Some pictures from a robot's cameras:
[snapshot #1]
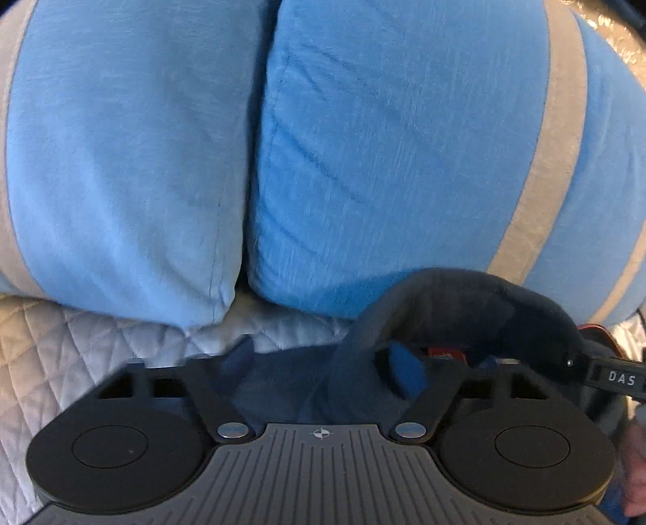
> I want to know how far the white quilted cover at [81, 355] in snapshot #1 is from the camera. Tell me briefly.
Around 182 millimetres.
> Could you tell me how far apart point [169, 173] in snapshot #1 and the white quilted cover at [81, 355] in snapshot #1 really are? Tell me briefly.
approx 170 millimetres
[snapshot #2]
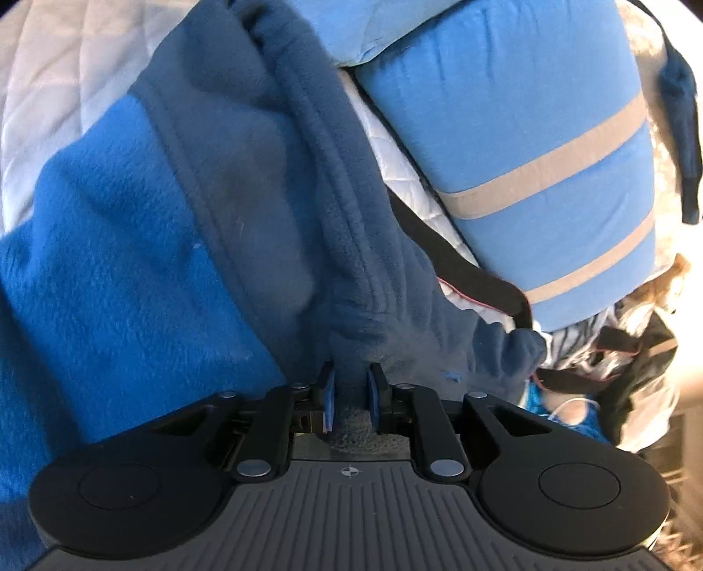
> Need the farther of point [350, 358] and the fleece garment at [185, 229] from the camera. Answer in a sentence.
Point [350, 358] lies farther out.
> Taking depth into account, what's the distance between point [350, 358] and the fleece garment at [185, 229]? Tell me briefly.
Somewhere around 83 millimetres.
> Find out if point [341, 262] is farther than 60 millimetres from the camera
yes
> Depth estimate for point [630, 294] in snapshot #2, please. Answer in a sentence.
I'd say 534 millimetres.
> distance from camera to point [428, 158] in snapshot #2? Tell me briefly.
Close to 311 millimetres.
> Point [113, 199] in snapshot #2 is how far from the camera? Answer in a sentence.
Its depth is about 93 millimetres.
